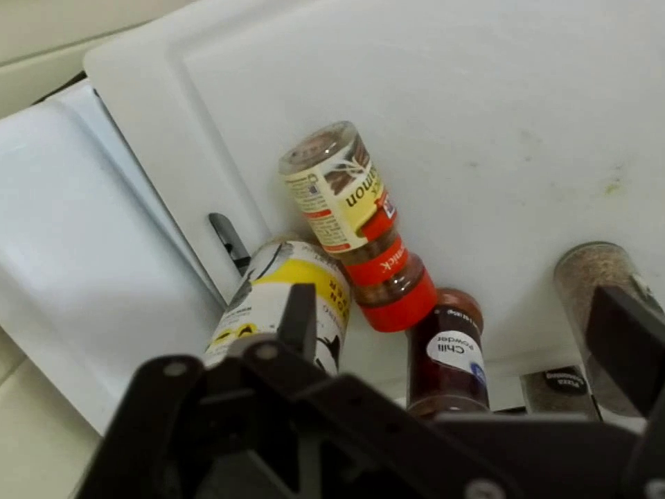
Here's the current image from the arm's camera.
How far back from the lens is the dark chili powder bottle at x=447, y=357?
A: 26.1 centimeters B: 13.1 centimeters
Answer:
A
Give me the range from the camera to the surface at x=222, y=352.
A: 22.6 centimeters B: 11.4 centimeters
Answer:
A
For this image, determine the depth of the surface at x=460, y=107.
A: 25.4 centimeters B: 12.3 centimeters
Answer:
A
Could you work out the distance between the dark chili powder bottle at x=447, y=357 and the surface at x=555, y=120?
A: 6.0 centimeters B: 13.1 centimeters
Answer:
B
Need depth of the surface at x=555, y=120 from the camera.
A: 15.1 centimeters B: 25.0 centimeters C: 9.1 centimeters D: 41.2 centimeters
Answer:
B
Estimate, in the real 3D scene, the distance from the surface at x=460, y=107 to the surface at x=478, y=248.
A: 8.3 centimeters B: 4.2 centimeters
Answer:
A
